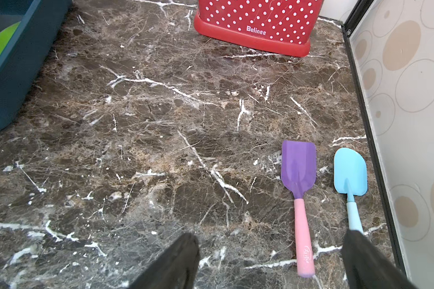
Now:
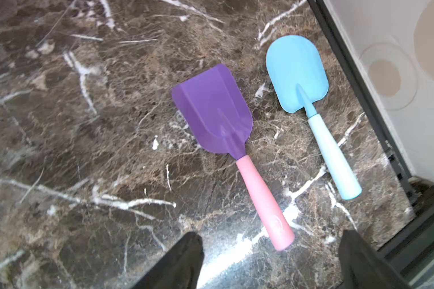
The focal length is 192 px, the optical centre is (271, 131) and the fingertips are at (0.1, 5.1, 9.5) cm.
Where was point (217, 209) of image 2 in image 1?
[268, 223]
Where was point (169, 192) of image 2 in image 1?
[248, 193]
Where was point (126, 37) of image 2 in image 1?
[269, 107]
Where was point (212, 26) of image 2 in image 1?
[311, 123]
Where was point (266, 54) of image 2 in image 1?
[335, 152]
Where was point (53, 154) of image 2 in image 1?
[208, 136]
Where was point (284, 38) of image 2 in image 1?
[348, 149]
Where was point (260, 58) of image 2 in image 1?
[330, 152]
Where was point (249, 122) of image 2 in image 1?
[311, 182]
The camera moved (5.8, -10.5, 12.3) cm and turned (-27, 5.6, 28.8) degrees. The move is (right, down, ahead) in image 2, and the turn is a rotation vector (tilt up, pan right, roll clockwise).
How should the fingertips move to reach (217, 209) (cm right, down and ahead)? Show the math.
Same point in image 1: (268, 223)
Lens distortion: small
With the camera's turn undone = (268, 223) rotated by (27, -5.6, -28.8) degrees = (270, 125)
Parallax in y = 125 - 209 = -84 px
Pixels from centre = 125 - 131 = -6 px
Depth = (focal length * move down - pixels from centre * move ahead) / parallax = (192 * (-10.5) - (-6) * 12.3) / (-84) = (-2016 - (-73.8)) / (-84) = -1942.2 / (-84) = 23.1 cm
Right of the camera ~ -6.6 cm
Down from the camera ~ 8.8 cm
From the fingertips = (right, down, depth) - fingertips = (-6.6, 8.8, 23.1) - (0.1, 5.1, 9.5) = (-6.7, 3.7, 13.6) cm
Between the fingers? no
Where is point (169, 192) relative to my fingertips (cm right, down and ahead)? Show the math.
Same point in image 1: (248, 193)
Lens distortion: small
With the camera's turn undone = (248, 193) rotated by (27, -5.6, -28.8) degrees = (240, 112)
Parallax in y = 112 - 192 = -80 px
Pixels from centre = 112 - 131 = -19 px
Depth = (focal length * move down - pixels from centre * move ahead) / parallax = (192 * (-10.5) - (-19) * 12.3) / (-80) = (-2016 - (-233.7)) / (-80) = -1782.3 / (-80) = 22.3 cm
Right of the camera ~ -11.8 cm
Down from the camera ~ 6.6 cm
From the fingertips = (right, down, depth) - fingertips = (-11.8, 6.6, 22.3) - (0.1, 5.1, 9.5) = (-11.9, 1.5, 12.8) cm
Between the fingers? no
